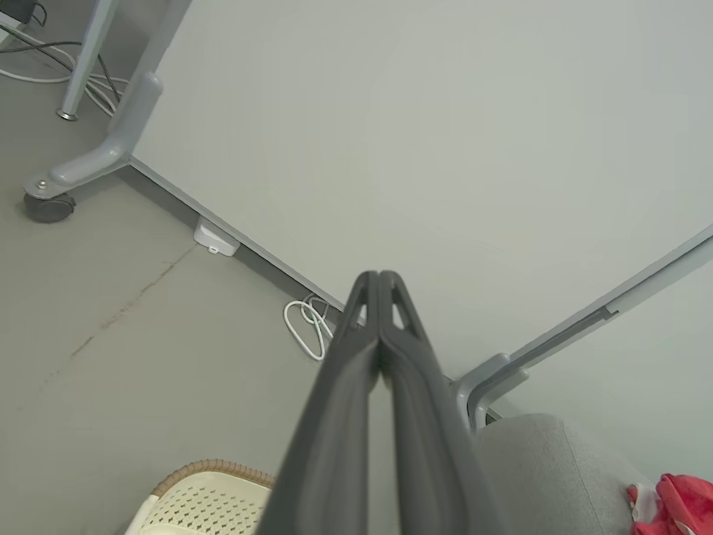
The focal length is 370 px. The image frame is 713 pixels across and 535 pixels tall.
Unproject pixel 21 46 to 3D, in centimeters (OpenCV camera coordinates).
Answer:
(-75.9, -50.0, 82.0)

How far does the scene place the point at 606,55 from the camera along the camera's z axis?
1.715 ft

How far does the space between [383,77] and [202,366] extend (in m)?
0.574

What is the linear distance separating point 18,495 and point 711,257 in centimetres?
116.5

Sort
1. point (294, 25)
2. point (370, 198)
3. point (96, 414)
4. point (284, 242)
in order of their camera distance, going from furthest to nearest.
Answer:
point (284, 242), point (370, 198), point (294, 25), point (96, 414)

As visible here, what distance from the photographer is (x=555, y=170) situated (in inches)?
24.85

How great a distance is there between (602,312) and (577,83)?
1.688 ft

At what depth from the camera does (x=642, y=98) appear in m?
0.546

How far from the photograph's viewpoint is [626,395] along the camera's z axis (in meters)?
0.908

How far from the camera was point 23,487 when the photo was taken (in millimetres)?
409

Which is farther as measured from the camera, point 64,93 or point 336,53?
point 64,93

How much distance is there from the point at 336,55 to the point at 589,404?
1054 millimetres

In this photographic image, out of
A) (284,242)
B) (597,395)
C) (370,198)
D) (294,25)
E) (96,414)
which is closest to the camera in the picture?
(96,414)

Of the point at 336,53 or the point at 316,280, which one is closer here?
the point at 336,53

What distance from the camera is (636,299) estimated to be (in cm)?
75.0

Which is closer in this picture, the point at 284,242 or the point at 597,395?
the point at 284,242

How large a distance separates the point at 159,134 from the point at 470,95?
577 millimetres

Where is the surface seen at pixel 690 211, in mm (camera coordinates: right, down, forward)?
(650, -109, 632)

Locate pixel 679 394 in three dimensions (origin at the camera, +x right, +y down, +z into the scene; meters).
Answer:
(0.861, 0.343, 0.879)

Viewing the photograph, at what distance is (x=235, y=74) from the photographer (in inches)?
24.58

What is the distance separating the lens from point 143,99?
0.662m

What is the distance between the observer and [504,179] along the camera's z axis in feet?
2.146

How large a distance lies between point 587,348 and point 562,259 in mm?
278
